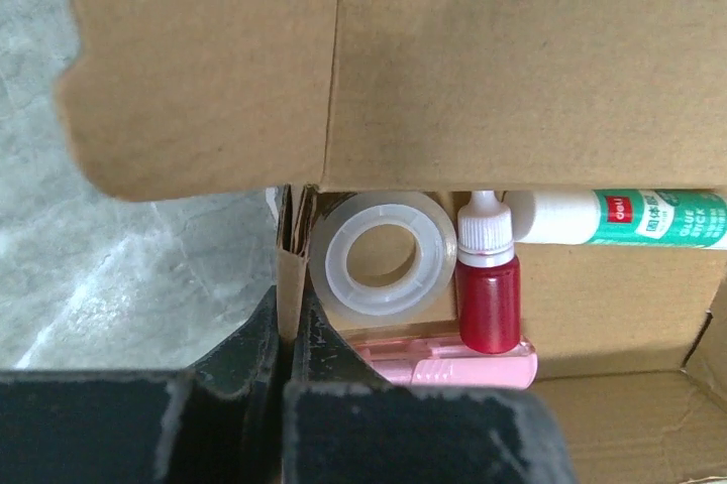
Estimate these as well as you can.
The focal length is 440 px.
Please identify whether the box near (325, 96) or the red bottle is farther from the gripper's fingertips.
The box.
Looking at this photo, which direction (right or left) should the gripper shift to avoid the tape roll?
Left.
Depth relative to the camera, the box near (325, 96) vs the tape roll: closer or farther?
Closer.
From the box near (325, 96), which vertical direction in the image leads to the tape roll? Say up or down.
Down.
